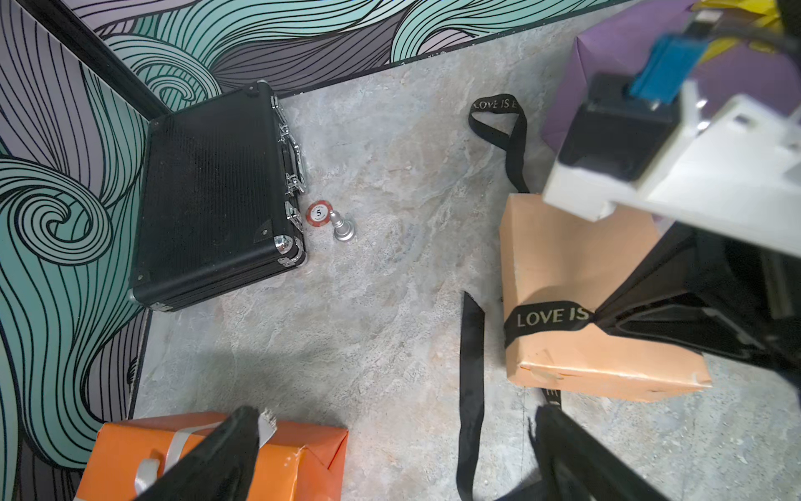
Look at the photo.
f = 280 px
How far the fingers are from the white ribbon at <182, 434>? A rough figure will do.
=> 22cm from the fingertips.
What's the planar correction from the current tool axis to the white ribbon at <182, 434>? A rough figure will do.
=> Move 16cm to the left and 12cm down.
